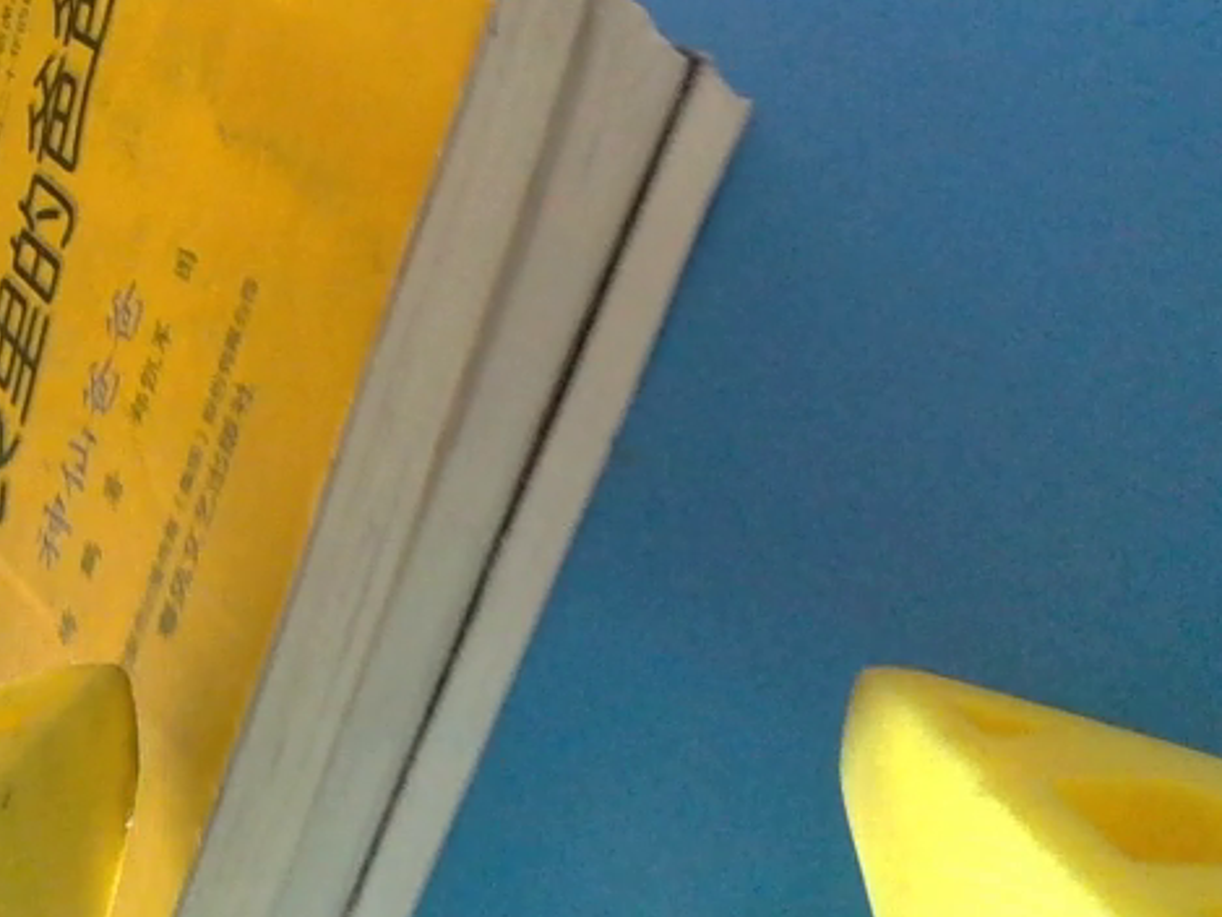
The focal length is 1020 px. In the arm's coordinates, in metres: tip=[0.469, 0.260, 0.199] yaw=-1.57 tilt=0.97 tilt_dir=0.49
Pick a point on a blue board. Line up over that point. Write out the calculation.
Blue board: pixel (975, 412)
Going straight down, the gripper lands at: (650, 715)
Error right in the picture ≈ 0.041 m
Error up in the picture ≈ 0.029 m
Picture right, in the arm's axes = (cos(yaw), sin(yaw)) = (cos(-1.57), sin(-1.57)) = (0.001, -1.000)
Picture up, in the arm's axes = (-sin(yaw), cos(yaw)) = (1.000, 0.001)
Move = error right × picture right + error up × picture up = 0.041 × (0.001, -1.000) + 0.029 × (1.000, 0.001) = (0.029, -0.041) m
New position = tip + move = (0.469, 0.260) + (0.029, -0.041) = (0.498, 0.219) m
Length of the move = √(0.029² + (-0.041)²) = 0.050 m
Lined up before moving (within 0.02 m)? 0.050 ≥ 0.02, so no
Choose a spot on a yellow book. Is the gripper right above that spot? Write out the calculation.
Yellow book: pixel (123, 300)
Going straight down, the gripper lands at: (650, 715)
Error right in the picture ≈ -0.039 m
Error up in the picture ≈ 0.044 m
Picture right, in the arm's axes = (cos(yaw), sin(yaw)) = (cos(-1.57), sin(-1.57)) = (0.001, -1.000)
Picture up, in the arm's axes = (-sin(yaw), cos(yaw)) = (1.000, 0.001)
Move = error right × picture right + error up × picture up = -0.039 × (0.001, -1.000) + 0.044 × (1.000, 0.001) = (0.044, 0.039) m
New position = tip + move = (0.469, 0.260) + (0.044, 0.039) = (0.513, 0.299) m
Length of the move = √(0.044² + 0.039²) = 0.059 m
Lined up (within 0.02 m)? 0.059 ≥ 0.02, so no
